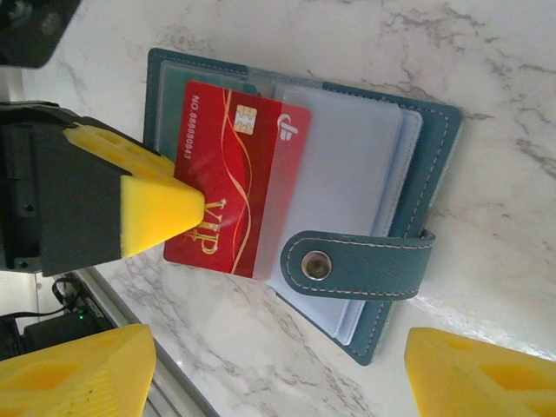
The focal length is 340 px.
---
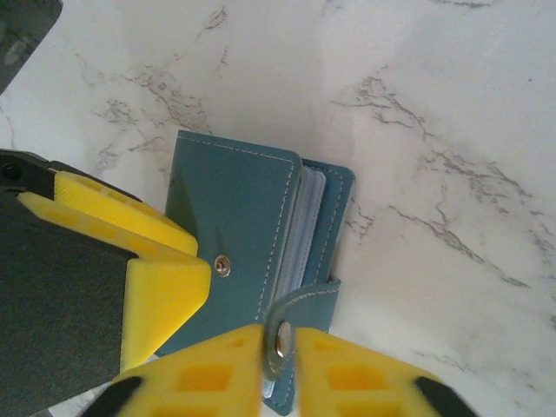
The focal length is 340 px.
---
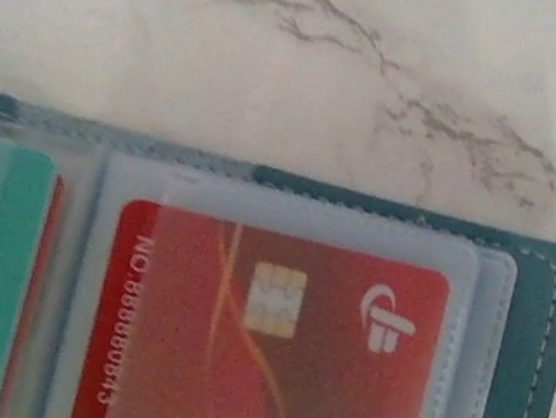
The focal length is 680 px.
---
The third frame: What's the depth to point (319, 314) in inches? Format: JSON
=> {"result_in": 4.2}
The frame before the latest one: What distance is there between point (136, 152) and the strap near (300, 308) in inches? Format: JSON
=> {"result_in": 5.2}
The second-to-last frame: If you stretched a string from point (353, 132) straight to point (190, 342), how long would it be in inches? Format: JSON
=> {"result_in": 4.5}
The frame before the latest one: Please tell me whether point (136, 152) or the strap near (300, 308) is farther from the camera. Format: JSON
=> {"result": "point (136, 152)"}
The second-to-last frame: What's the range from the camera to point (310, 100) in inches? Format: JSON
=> {"result_in": 5.4}
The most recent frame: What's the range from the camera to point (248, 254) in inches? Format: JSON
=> {"result_in": 4.2}
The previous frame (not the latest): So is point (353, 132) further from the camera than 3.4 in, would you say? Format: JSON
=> {"result": true}
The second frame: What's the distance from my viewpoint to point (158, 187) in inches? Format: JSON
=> {"result_in": 7.2}
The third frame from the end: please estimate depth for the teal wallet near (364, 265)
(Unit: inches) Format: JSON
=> {"result_in": 4.4}
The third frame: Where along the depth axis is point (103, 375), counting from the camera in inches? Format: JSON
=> {"result_in": 4.2}
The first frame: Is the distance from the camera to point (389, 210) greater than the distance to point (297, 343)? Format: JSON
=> {"result": false}
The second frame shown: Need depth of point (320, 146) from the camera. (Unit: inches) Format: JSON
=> {"result_in": 5.3}
